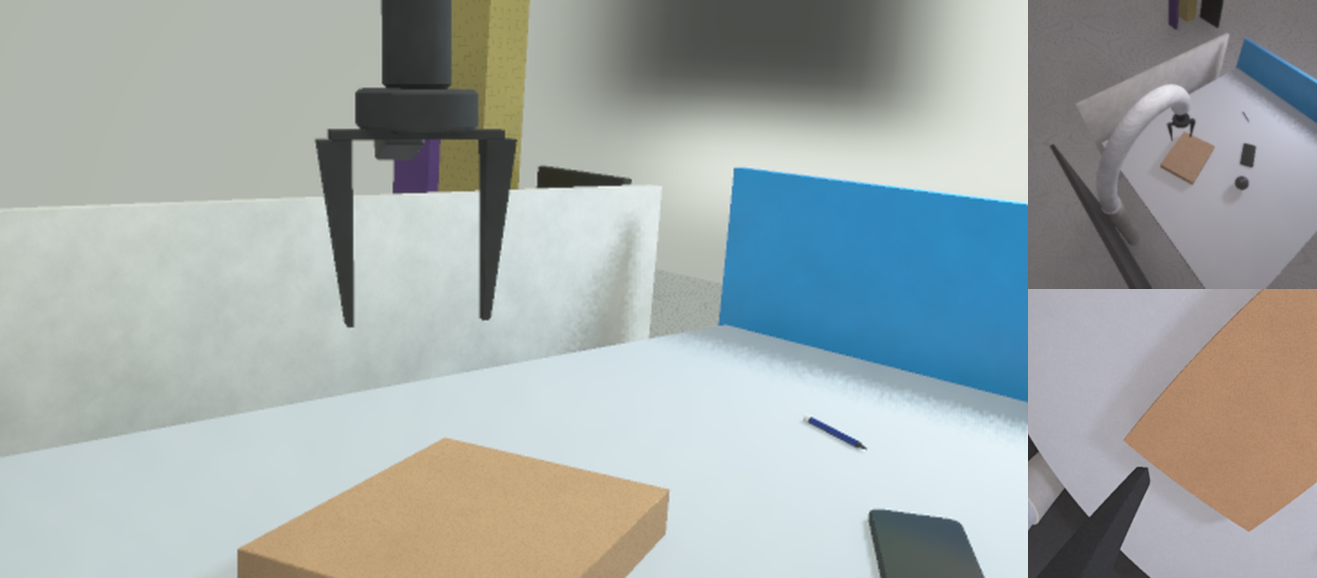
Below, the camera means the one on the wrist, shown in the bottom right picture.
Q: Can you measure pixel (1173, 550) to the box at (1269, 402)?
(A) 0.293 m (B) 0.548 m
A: (A) 0.293 m
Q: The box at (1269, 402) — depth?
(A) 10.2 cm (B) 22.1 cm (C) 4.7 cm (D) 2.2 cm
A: (B) 22.1 cm
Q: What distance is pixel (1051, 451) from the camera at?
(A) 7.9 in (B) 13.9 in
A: (B) 13.9 in
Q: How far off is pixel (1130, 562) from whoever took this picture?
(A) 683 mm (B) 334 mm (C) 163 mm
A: (A) 683 mm
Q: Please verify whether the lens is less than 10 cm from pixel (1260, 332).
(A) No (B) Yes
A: (A) No
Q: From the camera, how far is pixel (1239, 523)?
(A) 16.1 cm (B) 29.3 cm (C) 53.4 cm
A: (B) 29.3 cm
